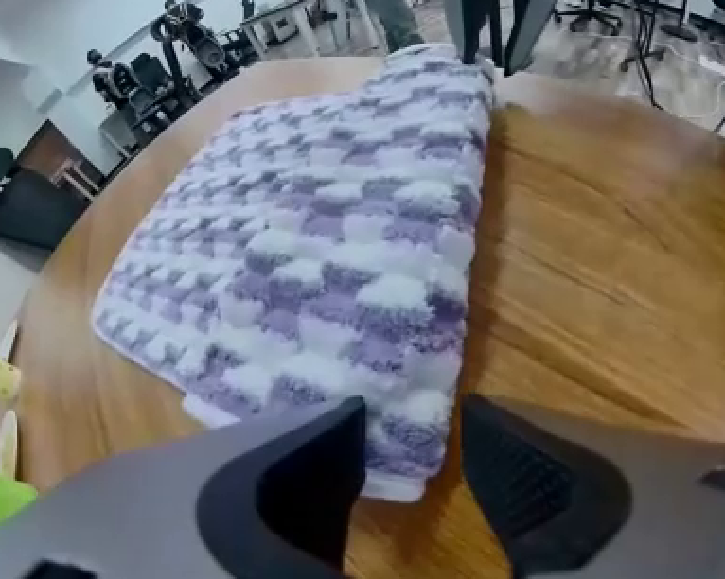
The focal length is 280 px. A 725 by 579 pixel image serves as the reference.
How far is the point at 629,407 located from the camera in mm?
91

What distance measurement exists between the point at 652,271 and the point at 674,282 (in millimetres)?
15

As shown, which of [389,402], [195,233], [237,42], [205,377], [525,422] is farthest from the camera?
[237,42]

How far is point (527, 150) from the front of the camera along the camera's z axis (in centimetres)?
17.8

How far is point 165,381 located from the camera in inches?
7.57

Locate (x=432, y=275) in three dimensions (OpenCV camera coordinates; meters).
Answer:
(0.030, -0.006, 0.118)

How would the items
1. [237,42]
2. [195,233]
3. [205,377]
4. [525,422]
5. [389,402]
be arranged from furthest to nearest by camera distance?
[237,42] → [195,233] → [205,377] → [389,402] → [525,422]

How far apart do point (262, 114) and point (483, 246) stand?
36.5cm

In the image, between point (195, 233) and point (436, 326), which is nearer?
point (436, 326)

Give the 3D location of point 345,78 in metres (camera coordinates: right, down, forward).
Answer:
(-0.034, -0.298, 0.344)

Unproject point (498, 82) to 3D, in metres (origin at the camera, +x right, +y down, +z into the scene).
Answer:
(0.140, -0.224, 0.234)

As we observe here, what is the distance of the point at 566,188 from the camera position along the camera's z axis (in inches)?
5.96

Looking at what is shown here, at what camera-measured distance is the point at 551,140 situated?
0.570 ft

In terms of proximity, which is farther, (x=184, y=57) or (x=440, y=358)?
(x=184, y=57)

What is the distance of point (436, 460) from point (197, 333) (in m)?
0.172

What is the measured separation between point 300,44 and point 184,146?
14.740 feet

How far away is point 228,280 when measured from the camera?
201 millimetres

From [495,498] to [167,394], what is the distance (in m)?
0.213

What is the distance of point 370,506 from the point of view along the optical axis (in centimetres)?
11.9

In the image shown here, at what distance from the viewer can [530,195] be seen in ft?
0.522

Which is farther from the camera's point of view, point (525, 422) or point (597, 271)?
point (597, 271)

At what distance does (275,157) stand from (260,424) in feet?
0.860

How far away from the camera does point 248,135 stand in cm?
32.7
